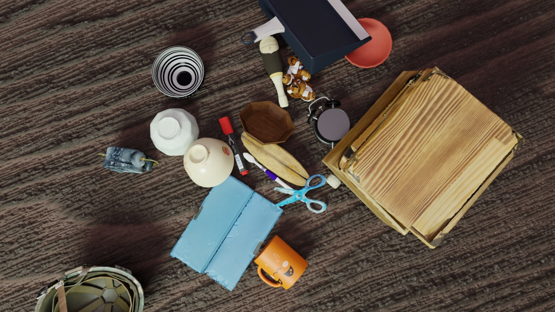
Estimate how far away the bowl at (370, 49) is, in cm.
95.6
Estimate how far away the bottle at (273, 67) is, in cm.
95.0
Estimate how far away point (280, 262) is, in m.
0.87
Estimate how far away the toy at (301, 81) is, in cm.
93.7
